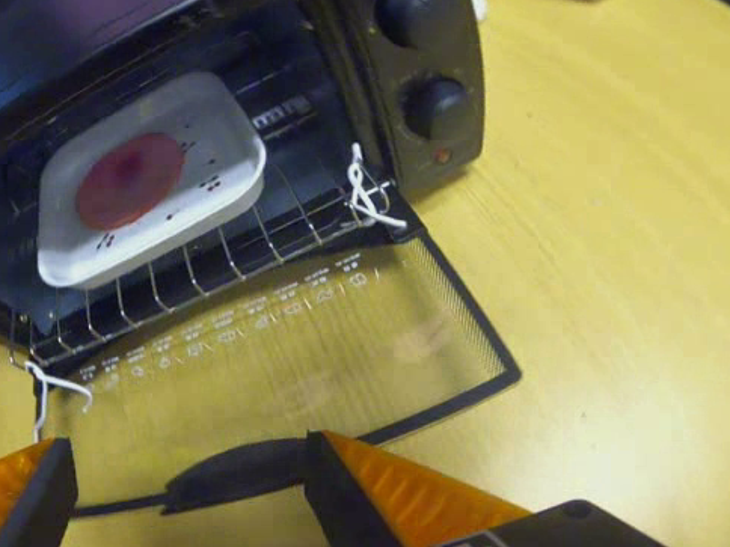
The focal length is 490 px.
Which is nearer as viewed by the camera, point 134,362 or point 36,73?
point 36,73

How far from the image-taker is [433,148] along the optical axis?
261 mm

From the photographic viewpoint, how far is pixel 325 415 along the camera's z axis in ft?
0.85

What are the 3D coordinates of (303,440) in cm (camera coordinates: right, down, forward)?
(-2.7, 10.3, 25.3)

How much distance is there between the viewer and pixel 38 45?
0.16 m

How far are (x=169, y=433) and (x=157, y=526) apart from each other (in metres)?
0.07

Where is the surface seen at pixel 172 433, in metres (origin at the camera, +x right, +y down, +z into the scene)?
(-0.107, 0.111, 0.264)

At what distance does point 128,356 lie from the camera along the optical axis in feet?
0.97

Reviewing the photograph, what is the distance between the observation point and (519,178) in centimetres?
31.9

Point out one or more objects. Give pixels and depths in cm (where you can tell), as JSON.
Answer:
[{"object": "bare wood-look bench", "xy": [659, 180]}, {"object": "small black toaster oven", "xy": [177, 119], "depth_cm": 27.6}]

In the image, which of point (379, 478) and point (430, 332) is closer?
point (379, 478)

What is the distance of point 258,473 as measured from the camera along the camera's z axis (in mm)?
246

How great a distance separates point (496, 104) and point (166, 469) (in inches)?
14.46

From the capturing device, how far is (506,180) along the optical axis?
0.32 m

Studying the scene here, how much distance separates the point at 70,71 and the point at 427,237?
22.8 centimetres

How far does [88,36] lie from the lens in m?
0.15

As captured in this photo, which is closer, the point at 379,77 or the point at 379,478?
the point at 379,478

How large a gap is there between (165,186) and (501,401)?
8.91 inches
